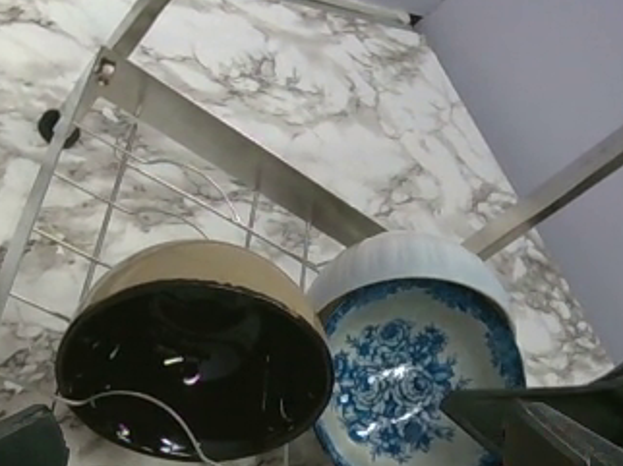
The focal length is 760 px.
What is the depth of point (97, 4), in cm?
51.9
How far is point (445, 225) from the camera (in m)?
0.71
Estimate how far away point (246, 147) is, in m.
0.43
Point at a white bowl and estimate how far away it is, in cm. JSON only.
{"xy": [391, 256], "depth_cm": 37.2}
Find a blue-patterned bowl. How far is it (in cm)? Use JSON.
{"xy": [409, 339], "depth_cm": 41.4}
